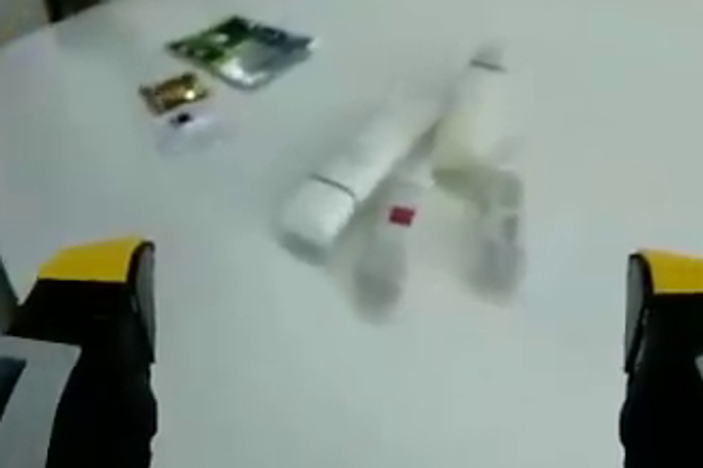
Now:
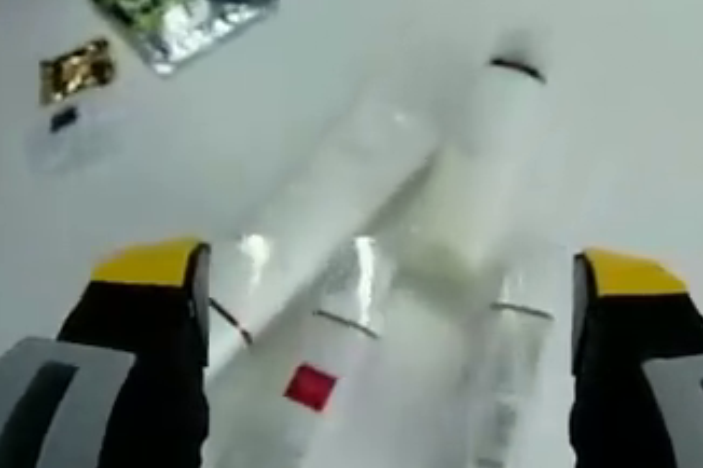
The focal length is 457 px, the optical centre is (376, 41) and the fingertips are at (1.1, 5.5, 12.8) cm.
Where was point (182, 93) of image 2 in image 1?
[262, 102]
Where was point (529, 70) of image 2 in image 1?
[496, 67]
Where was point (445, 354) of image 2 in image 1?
[466, 215]
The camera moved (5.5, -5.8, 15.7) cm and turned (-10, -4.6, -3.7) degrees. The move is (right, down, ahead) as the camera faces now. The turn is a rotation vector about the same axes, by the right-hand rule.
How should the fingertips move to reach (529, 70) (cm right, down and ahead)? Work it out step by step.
In image 1: (496, 67)
Lens distortion: small
With the camera's turn undone = (496, 67) rotated by (10, 4.6, 3.7) degrees = (537, -4)
Shift in y = -4 - 70 = -74 px
Pixels from centre = -4 - 41 = -45 px
Depth = (focal length * move down - pixels from centre * move ahead) / shift = (457 * (-5.8) - (-45) * 15.7) / (-74) = (-2650.6 - (-706.5)) / (-74) = -1944.1 / (-74) = 26.3 cm
Right of the camera: about 9.1 cm
Down from the camera: about 1.7 cm
From the fingertips = (right, down, depth) - fingertips = (9.1, 1.7, 26.3) - (1.1, 5.5, 12.8) = (8.0, -3.8, 13.5) cm
Between the fingers? no
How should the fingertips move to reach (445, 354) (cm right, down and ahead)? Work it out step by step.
In image 1: (466, 215)
Lens distortion: too large to triangulate
Estimated depth: about 16.2 cm
Right of the camera: about 3.0 cm
Down from the camera: about 13.5 cm
From the fingertips = (right, down, depth) - fingertips = (3.0, 13.5, 16.2) - (1.1, 5.5, 12.8) = (1.9, 8.0, 3.4) cm
Between the fingers? no
